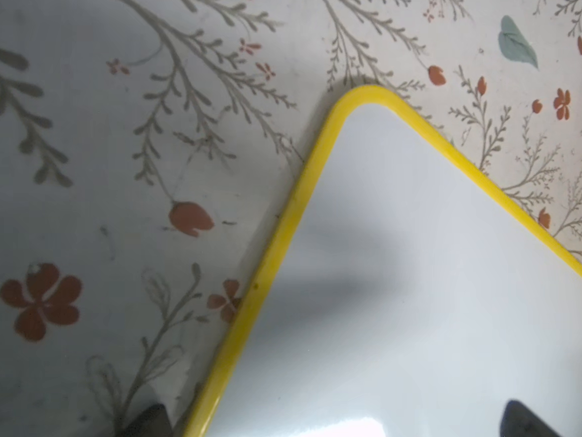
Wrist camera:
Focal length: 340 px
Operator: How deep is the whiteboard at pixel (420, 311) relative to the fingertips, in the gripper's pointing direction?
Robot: 47 mm.
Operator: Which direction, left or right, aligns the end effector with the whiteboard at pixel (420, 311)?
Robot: Right.
